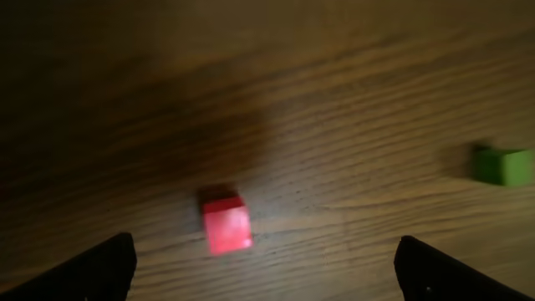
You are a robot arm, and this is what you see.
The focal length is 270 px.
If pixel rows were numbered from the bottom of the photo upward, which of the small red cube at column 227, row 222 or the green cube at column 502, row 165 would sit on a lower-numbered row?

the small red cube

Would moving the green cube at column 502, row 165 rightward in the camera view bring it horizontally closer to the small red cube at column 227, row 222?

no

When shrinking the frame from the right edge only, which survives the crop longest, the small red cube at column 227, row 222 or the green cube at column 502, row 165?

the small red cube

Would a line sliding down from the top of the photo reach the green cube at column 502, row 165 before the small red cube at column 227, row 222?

yes

